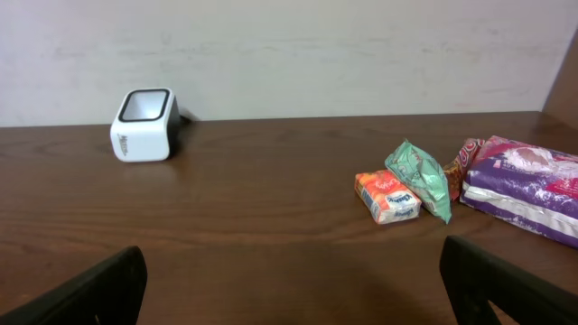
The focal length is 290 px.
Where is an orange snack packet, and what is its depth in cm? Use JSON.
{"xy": [386, 196], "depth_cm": 34.9}
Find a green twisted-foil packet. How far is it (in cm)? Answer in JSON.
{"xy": [420, 178], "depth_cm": 34.6}
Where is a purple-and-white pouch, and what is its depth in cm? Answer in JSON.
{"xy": [524, 187], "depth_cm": 31.6}
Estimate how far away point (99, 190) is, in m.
0.415
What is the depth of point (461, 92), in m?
0.591
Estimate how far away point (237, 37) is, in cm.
52.2
